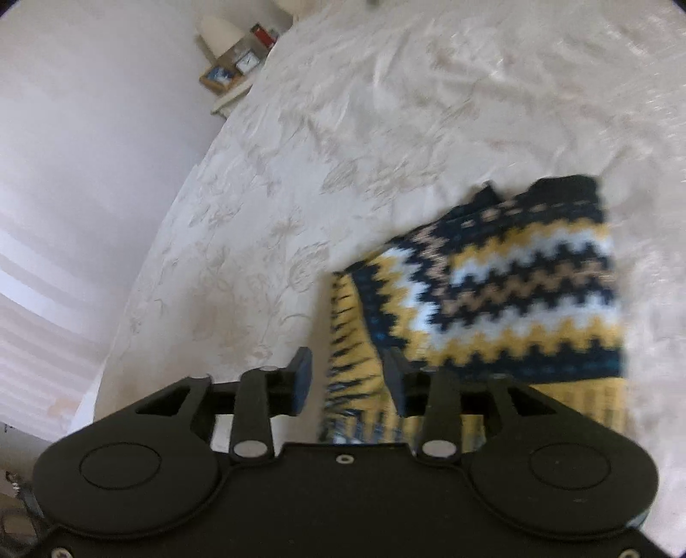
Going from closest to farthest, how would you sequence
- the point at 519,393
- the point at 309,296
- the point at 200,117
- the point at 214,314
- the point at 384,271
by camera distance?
the point at 519,393 < the point at 384,271 < the point at 309,296 < the point at 214,314 < the point at 200,117

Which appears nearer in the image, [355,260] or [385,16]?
[355,260]

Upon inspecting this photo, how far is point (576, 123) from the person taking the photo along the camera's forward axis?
224 mm

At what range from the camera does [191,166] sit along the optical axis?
4.286 ft

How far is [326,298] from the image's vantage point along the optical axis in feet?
0.97

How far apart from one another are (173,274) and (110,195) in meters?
0.91

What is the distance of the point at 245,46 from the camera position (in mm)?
1202

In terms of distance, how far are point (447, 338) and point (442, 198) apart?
5.49 inches

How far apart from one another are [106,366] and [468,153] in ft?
2.38

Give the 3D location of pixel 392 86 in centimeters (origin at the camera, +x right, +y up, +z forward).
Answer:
(6.6, 30.0, 41.0)

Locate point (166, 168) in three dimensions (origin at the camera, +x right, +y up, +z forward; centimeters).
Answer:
(-81.6, 53.3, 119.7)

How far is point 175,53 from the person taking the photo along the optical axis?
3.688 ft

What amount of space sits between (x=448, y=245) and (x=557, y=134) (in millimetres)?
170

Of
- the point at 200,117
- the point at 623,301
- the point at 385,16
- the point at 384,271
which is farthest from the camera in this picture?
the point at 200,117

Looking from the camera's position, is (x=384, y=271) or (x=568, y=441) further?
(x=384, y=271)

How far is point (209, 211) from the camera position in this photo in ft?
1.72

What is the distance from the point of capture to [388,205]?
307mm

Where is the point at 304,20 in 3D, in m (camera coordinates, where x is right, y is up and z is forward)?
(-0.170, 1.023, 0.902)

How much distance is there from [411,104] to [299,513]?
0.44 m

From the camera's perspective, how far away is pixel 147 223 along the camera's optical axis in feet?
3.74

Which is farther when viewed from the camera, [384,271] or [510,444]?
[384,271]

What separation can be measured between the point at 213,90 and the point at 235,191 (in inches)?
51.63

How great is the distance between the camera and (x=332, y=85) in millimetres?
514
